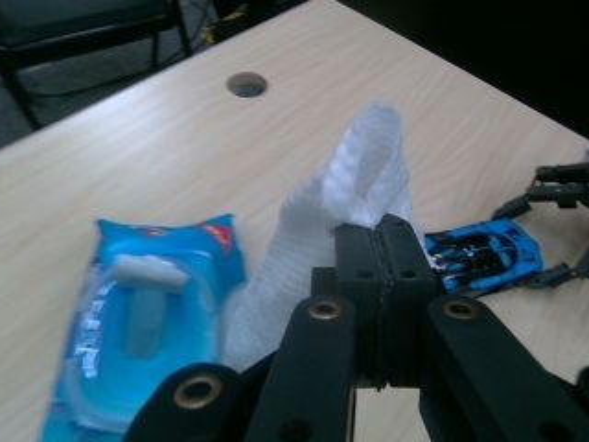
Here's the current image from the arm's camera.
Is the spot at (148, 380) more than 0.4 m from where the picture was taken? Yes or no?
No.
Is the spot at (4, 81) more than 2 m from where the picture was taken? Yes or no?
No.
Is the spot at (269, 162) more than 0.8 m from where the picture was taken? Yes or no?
No.
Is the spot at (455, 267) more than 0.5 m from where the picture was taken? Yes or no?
No.
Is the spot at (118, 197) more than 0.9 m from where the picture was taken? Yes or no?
No.
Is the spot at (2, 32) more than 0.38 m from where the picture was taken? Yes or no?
Yes.
